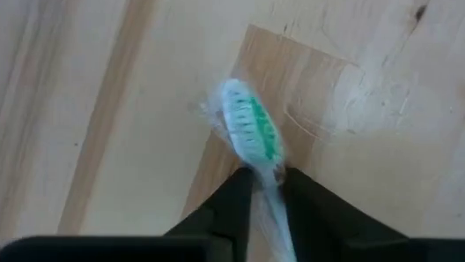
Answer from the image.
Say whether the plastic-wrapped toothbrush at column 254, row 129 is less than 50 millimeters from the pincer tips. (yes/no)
yes

